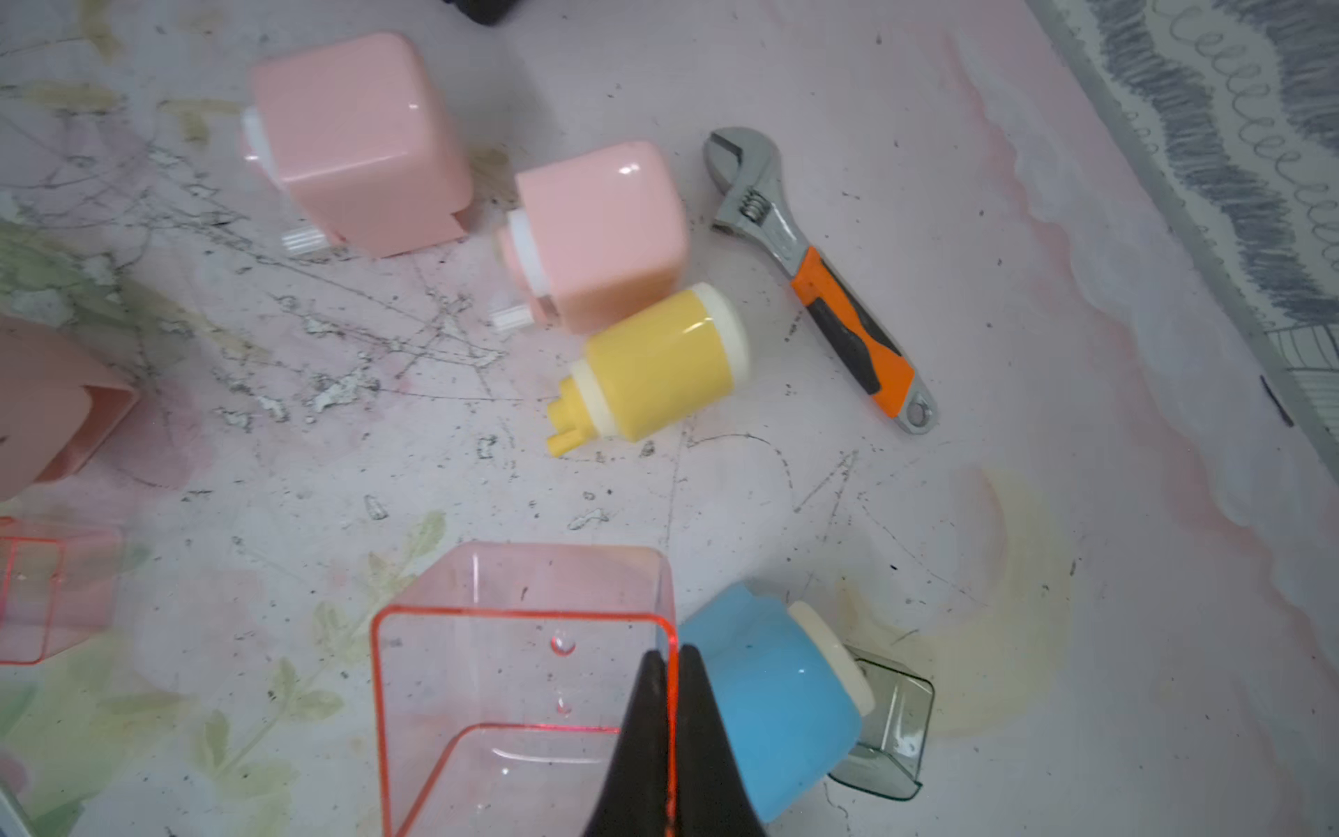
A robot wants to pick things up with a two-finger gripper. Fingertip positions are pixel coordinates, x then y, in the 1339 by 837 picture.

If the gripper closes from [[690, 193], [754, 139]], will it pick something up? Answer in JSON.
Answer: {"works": false, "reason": "off_balance"}

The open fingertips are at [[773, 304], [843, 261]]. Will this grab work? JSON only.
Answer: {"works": true}

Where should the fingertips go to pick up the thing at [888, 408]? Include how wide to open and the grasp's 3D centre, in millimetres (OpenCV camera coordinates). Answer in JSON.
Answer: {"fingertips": [[783, 314], [845, 269]], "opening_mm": 47, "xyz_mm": [90, -65, 278]}

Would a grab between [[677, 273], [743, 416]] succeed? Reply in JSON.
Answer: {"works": true}

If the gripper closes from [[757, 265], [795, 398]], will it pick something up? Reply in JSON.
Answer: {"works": false, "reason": "misses"}

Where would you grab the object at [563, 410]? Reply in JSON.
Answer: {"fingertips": [[610, 307], [675, 451]]}

